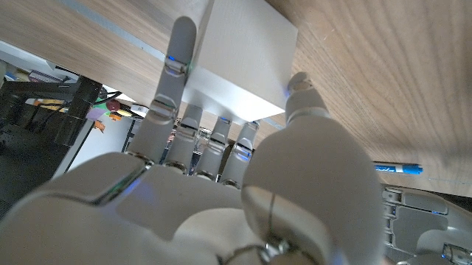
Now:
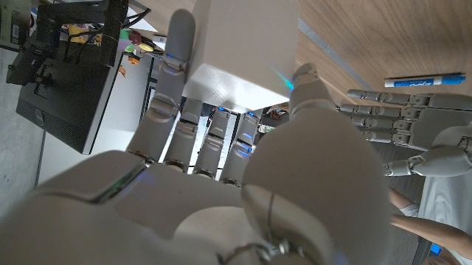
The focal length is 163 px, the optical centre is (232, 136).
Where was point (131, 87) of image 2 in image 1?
[109, 142]
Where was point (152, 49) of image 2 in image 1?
[130, 115]
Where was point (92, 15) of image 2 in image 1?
[60, 94]
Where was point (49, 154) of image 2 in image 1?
out of view
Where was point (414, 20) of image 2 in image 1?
[365, 129]
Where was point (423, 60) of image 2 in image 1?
[382, 153]
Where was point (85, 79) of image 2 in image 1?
[43, 150]
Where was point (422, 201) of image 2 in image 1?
out of view
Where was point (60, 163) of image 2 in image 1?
out of view
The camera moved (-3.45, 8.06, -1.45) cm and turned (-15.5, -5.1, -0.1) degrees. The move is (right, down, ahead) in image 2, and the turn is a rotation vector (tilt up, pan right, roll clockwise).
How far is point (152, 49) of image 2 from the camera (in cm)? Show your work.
Match in image 1: (130, 115)
Lens distortion: small, but non-square pixels can throw off triangulation
Depth ≈ 79.2 cm
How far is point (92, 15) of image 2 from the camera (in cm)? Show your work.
Match in image 1: (60, 94)
Lens distortion: small, but non-square pixels can throw off triangulation
Depth ≈ 42.2 cm
